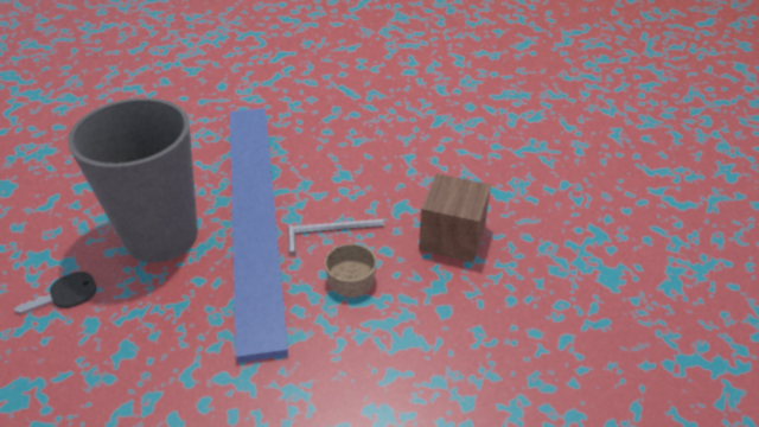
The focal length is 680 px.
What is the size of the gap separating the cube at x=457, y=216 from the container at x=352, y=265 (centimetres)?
3.5
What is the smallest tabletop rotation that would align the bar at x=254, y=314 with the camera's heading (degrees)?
10
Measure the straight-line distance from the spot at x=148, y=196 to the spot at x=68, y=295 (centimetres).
8.6
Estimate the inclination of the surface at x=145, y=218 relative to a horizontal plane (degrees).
83
